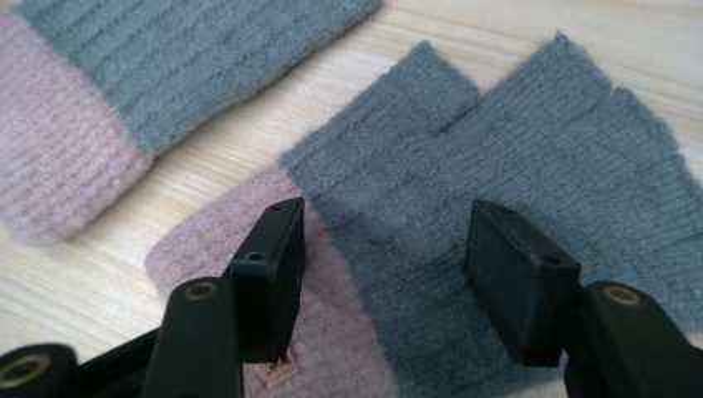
How far back from the lens is the point at 151,219? Reply in plain English.
The point at 151,219 sits 131 millimeters from the camera.
Estimate the camera's range to the point at 533,106. Reply in plain English.
From the lens, the point at 533,106 is about 113 millimeters away.
I'm trying to tell which is farther from the camera, the point at 83,88 or the point at 420,307. Reply in plain English.
Measured from the camera, the farther of the point at 83,88 and the point at 420,307 is the point at 83,88.
So how far is the point at 514,271 from the point at 151,219? Reply in plain English.
The point at 514,271 and the point at 151,219 are 122 millimeters apart.
how far past the point at 514,271 is the point at 451,77, depth-wise
Reply in plain English.
The point at 451,77 is farther from the camera than the point at 514,271 by 46 millimeters.
Has the point at 88,150 got more than 58 millimeters of space between it and the camera? (Y/N)
Y
